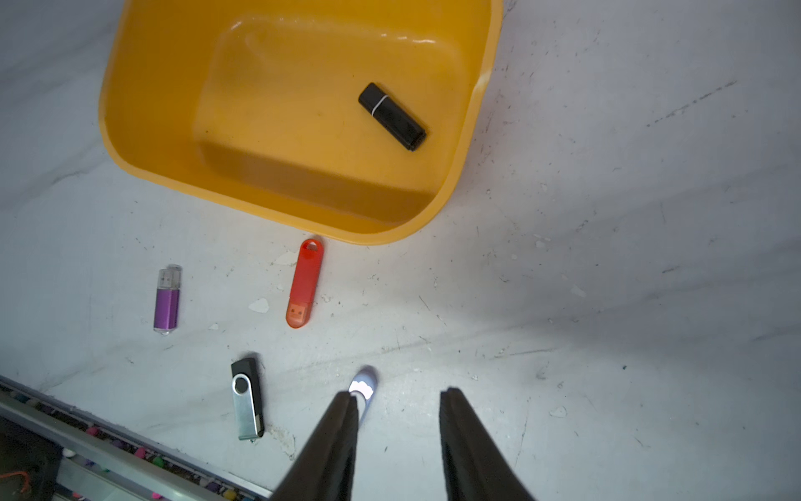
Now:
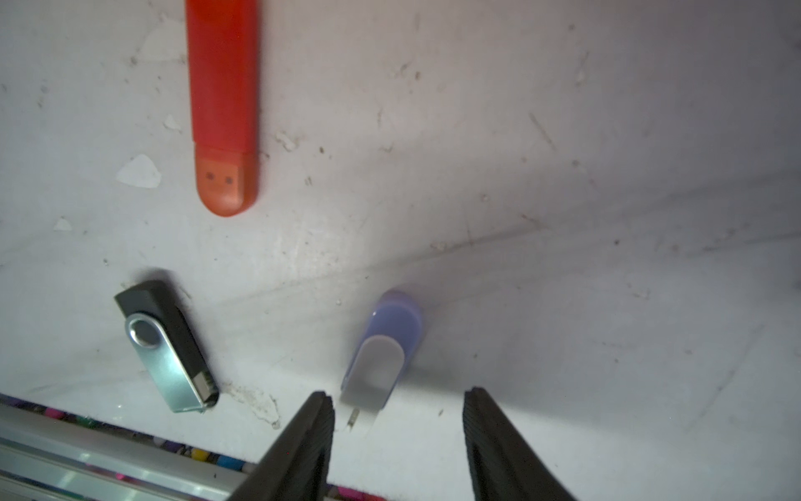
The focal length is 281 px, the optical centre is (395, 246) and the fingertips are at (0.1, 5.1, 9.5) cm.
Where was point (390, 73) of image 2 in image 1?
[368, 277]
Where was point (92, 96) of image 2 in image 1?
[251, 274]
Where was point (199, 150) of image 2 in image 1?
[291, 300]
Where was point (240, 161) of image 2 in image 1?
[306, 306]
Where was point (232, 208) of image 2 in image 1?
[298, 324]
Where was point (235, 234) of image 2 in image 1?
[295, 336]
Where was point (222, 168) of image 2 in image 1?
[298, 308]
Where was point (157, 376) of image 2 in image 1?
[239, 410]
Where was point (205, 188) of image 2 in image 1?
[289, 315]
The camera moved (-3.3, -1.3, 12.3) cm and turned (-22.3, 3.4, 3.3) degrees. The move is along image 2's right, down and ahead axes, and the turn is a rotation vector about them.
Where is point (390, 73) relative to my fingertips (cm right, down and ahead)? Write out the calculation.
Match in image 1: (368, 277)
Lens distortion: small, but non-square pixels can throw off triangulation
Depth ≈ 7.9 cm
Right of the camera ≈ -0.2 cm
Down from the camera ≈ -4.5 cm
Offset = (right, down, depth) − fingertips = (-0.2, -4.5, 7.9) − (0.1, 5.1, 9.5) = (-0.3, -9.6, -1.6) cm
Between the fingers? no
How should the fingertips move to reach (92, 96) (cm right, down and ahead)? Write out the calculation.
Match in image 1: (251, 274)
Lens distortion: small
Corrected for the turn = (251, 274) rotated by (22.3, -3.4, -3.3) degrees = (223, 171)
Shift in x = 223 − 92 = 131 px
Pixels from centre = 223 − 395 = -172 px
Depth = (focal length × move right − pixels from centre × move ahead) ÷ shift = (281 × (-3.3) − (-172) × 12.3) ÷ 131 = (-927.3 − (-2115.6)) ÷ 131 = 1188.3 ÷ 131 = 9.1 cm
Right of the camera ≈ -9.8 cm
Down from the camera ≈ -4.5 cm
Offset = (right, down, depth) − fingertips = (-9.8, -4.5, 9.1) − (0.1, 5.1, 9.5) = (-9.9, -9.6, -0.4) cm
Between the fingers? no
